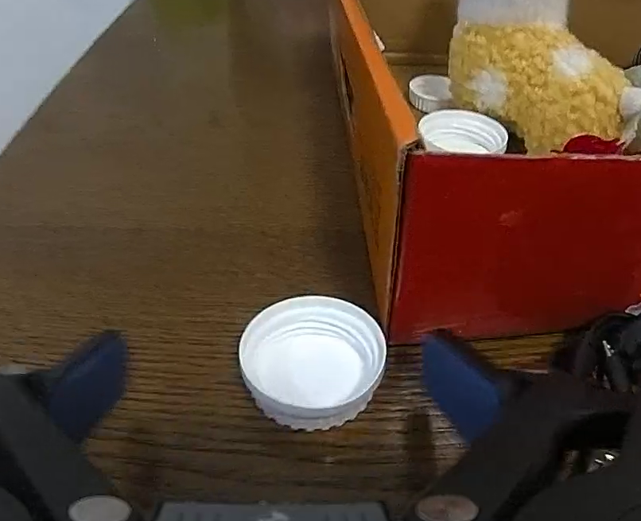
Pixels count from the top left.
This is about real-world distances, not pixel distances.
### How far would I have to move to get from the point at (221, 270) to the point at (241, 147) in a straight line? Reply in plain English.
distance from the point at (221, 270) to the point at (241, 147) is roughly 8.8 centimetres

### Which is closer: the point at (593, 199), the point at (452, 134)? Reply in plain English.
When the point at (593, 199) and the point at (452, 134) are compared by distance to the camera, the closer is the point at (593, 199).

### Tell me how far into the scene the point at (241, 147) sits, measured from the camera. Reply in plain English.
Looking through the camera, the point at (241, 147) is about 28.2 centimetres away.

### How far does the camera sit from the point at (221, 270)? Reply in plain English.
The photo places the point at (221, 270) at a depth of 21.6 centimetres.

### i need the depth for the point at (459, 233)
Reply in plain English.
The point at (459, 233) is at a depth of 15.4 centimetres.

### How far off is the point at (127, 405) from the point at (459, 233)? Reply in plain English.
The estimated distance from the point at (127, 405) to the point at (459, 233) is 10.8 centimetres.

